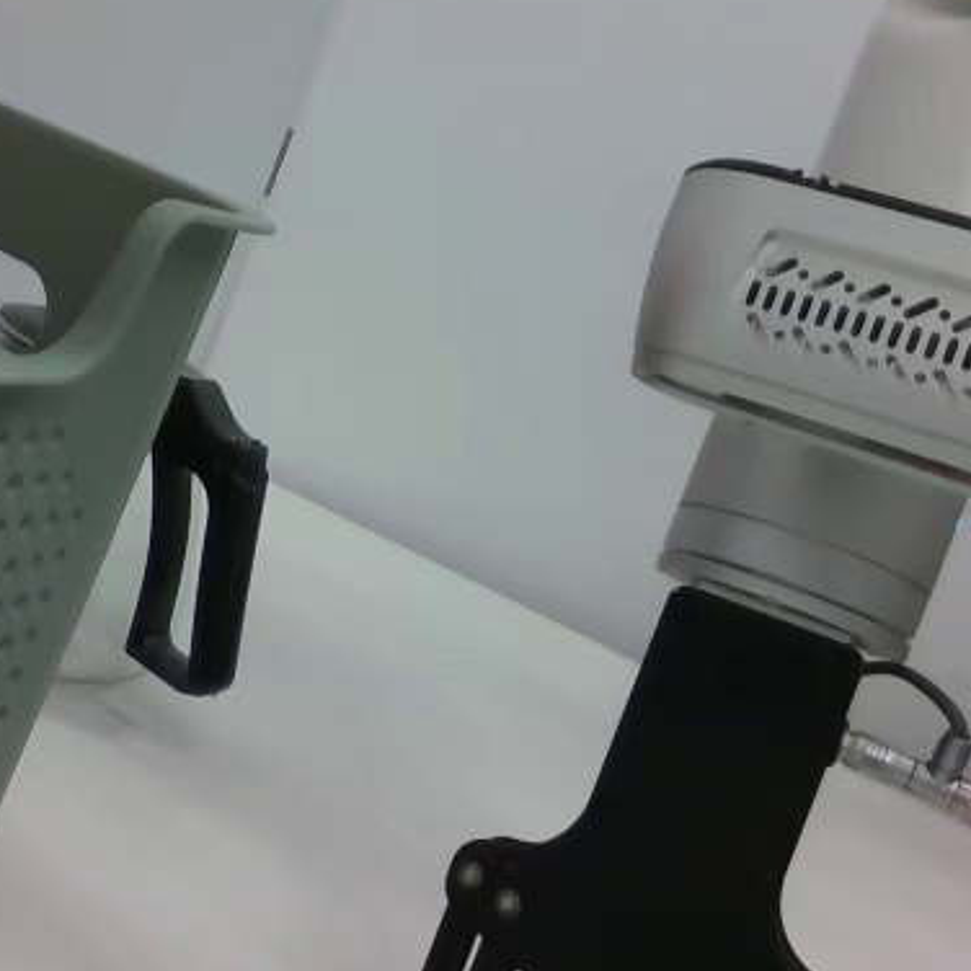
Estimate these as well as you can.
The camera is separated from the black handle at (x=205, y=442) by 0.53 metres.
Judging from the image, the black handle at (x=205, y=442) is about 0.11 metres long.
